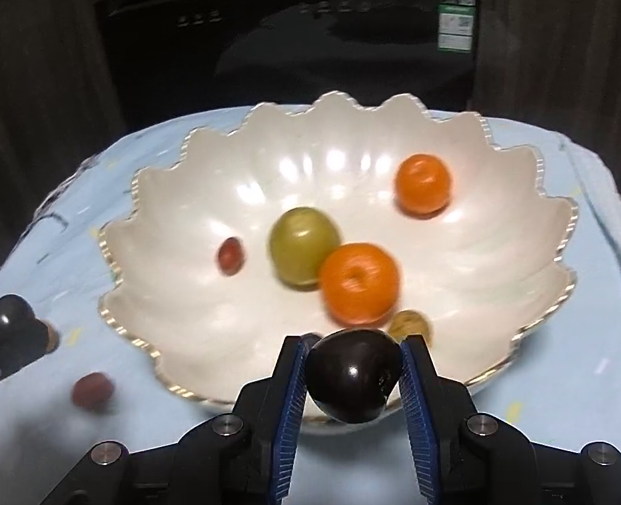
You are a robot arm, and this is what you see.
At what distance from the camera does the point at [480, 376] appear?
5.4 in
Estimate how far from the lens the point at [250, 478] is.
2.7 in
The point at [510, 458]: less than 6 in from camera? True or false?
true
